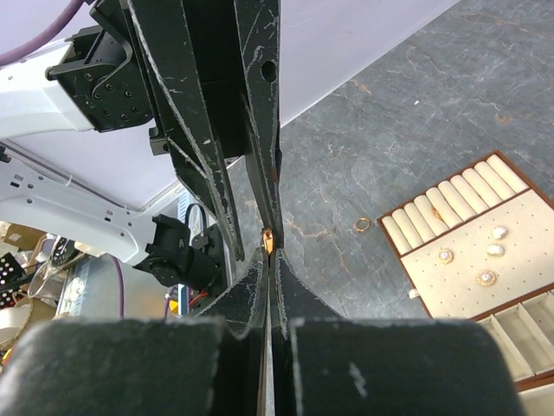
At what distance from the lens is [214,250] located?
1.992 feet

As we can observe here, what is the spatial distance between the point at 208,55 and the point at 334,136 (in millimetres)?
451

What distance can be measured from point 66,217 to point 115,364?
44.1cm

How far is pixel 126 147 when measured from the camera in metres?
0.740

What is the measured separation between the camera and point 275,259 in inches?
5.00

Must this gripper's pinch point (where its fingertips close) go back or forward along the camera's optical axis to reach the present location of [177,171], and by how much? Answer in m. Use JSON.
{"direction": "forward", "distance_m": 0.046}

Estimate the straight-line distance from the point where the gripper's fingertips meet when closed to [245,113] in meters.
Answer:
0.065

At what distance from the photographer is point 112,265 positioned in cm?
81.6

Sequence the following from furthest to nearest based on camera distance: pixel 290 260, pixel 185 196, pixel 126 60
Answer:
pixel 185 196 → pixel 290 260 → pixel 126 60

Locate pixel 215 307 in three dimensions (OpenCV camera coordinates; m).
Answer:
(-0.015, 0.025, 0.085)

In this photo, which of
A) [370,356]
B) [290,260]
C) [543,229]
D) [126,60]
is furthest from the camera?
[290,260]

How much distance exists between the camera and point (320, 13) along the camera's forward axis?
60.2 cm

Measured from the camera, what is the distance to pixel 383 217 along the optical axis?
425 mm

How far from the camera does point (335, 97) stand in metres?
0.626

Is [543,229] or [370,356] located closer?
[370,356]

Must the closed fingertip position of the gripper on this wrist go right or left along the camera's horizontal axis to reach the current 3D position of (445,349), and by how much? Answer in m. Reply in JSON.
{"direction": "right", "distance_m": 0.018}

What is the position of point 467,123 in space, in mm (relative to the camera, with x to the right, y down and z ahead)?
(252, -112, 440)

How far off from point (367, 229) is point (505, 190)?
6.45 inches

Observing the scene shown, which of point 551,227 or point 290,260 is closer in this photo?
point 551,227

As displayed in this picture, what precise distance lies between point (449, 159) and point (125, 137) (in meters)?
0.620

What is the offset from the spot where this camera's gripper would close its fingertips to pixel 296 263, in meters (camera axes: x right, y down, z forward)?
(0.033, 0.060, 0.351)

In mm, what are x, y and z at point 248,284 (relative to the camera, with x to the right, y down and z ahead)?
(-8, 22, 100)

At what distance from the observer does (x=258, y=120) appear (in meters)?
0.150

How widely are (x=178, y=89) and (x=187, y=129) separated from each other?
0.017m

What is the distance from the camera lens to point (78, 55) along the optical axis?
0.254m

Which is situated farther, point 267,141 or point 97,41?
point 97,41

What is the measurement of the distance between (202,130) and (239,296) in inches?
3.24
